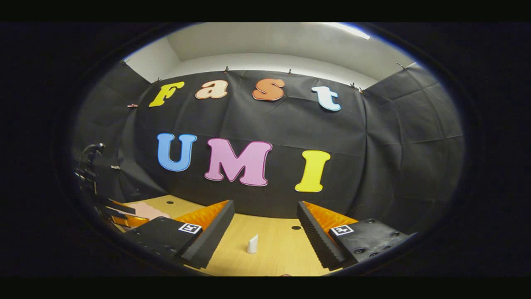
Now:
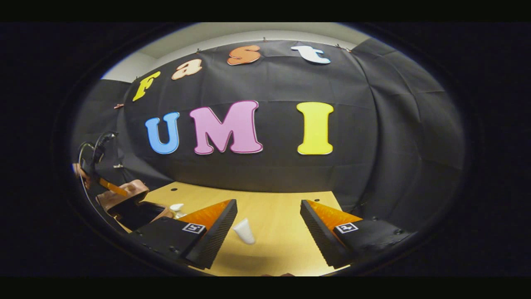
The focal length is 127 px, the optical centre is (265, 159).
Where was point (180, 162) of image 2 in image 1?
[184, 180]
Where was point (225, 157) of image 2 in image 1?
[232, 185]
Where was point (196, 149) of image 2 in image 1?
[207, 174]
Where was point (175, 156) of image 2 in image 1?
[181, 174]
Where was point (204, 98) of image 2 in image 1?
[224, 129]
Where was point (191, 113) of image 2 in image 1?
[209, 142]
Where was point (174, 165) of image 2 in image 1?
[175, 181]
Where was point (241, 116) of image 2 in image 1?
[255, 155]
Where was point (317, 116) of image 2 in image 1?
[316, 162]
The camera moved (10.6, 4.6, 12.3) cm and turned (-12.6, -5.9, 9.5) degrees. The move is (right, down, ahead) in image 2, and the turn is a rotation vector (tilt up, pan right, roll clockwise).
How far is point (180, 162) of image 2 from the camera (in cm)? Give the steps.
Same point in image 1: (184, 180)
Lens distortion: too large to triangulate
Depth: about 68.3 cm
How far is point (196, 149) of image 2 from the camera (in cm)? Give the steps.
Same point in image 1: (207, 174)
Lens distortion: too large to triangulate
Depth: about 63.3 cm
